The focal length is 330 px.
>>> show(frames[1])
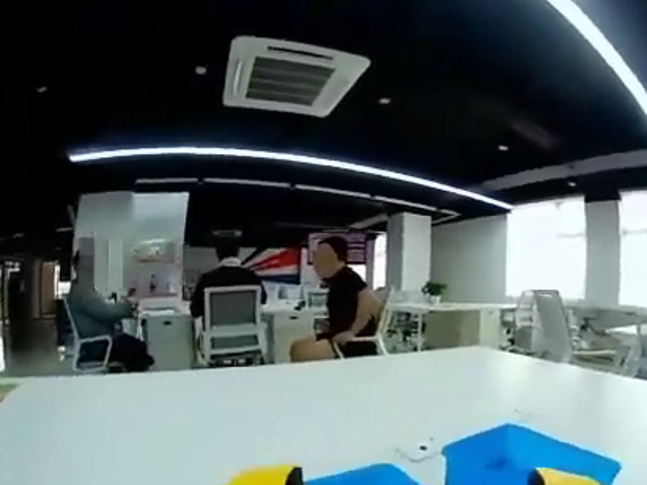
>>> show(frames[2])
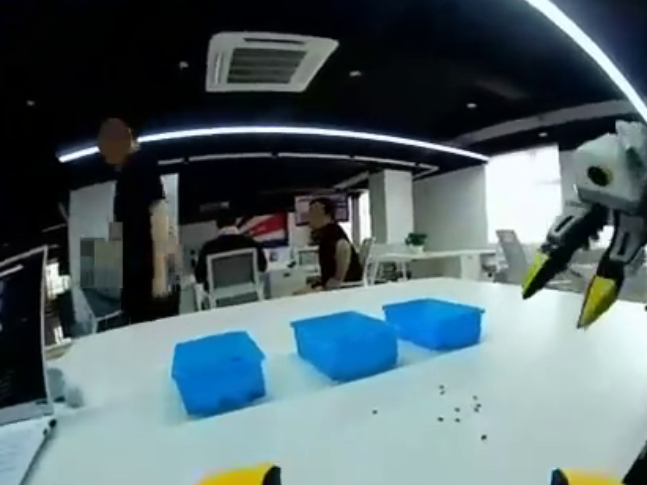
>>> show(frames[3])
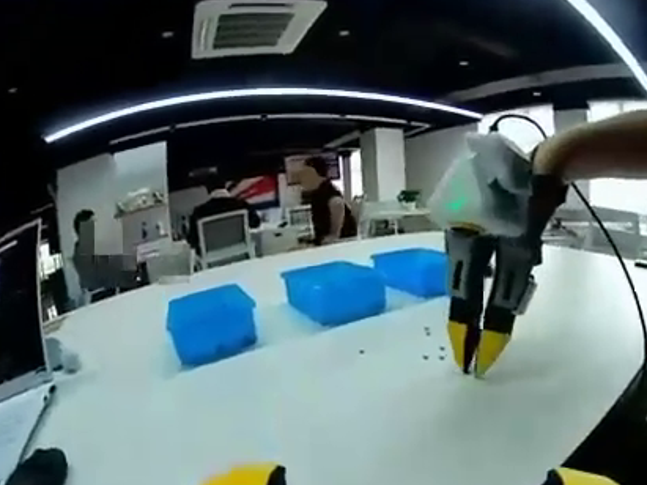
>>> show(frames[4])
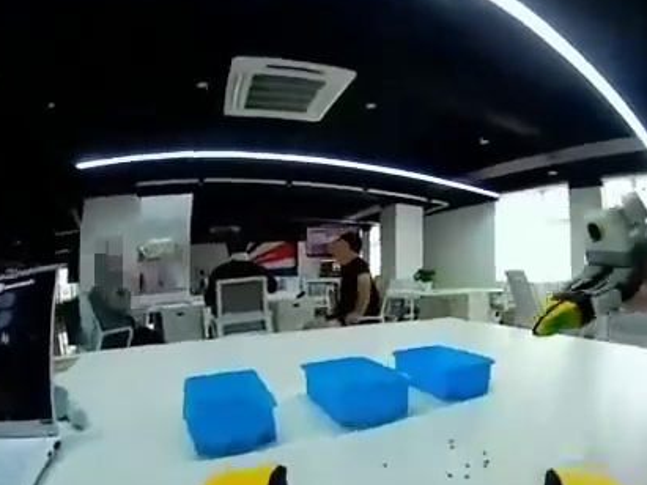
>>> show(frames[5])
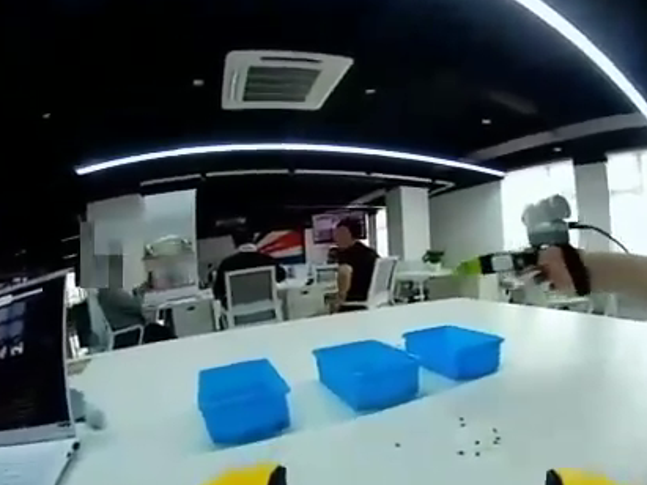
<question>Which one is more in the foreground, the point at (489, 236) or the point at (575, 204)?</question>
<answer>the point at (575, 204)</answer>
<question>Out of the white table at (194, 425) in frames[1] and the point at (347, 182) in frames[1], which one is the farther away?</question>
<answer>the point at (347, 182) in frames[1]</answer>
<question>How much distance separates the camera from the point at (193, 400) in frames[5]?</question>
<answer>49 cm</answer>
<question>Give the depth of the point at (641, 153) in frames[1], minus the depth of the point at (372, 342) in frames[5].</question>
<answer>177 cm</answer>
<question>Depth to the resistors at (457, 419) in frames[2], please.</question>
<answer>27 cm</answer>
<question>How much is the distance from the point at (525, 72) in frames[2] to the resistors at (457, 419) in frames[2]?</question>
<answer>344 cm</answer>
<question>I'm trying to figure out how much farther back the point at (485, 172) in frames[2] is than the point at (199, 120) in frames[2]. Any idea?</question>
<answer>150 cm</answer>
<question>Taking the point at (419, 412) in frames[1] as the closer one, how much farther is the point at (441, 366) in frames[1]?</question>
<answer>34 cm</answer>
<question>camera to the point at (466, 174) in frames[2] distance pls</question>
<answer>504 cm</answer>
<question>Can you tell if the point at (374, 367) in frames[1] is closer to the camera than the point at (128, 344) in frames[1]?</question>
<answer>yes</answer>
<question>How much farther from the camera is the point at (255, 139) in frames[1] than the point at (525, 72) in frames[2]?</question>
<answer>85 cm</answer>
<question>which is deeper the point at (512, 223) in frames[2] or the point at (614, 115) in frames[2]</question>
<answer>the point at (512, 223) in frames[2]</answer>
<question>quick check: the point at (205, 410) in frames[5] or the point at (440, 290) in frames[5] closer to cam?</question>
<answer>the point at (205, 410) in frames[5]</answer>
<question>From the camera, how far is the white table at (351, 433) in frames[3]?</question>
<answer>21 cm</answer>
